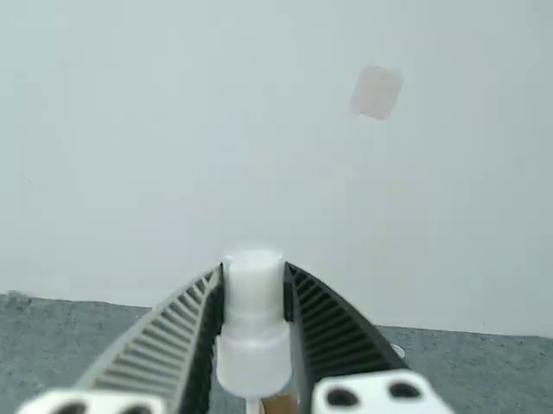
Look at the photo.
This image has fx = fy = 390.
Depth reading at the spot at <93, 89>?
Its depth is about 46.9 centimetres.
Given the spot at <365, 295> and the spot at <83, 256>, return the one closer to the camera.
The spot at <83, 256> is nearer the lens.
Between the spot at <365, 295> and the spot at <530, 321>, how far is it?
The distance is about 30.2 centimetres.
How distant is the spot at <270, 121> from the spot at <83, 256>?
About 31.2 centimetres apart.
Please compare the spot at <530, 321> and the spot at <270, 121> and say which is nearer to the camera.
The spot at <270, 121> is closer.
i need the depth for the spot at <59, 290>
55.0 centimetres, roughly.
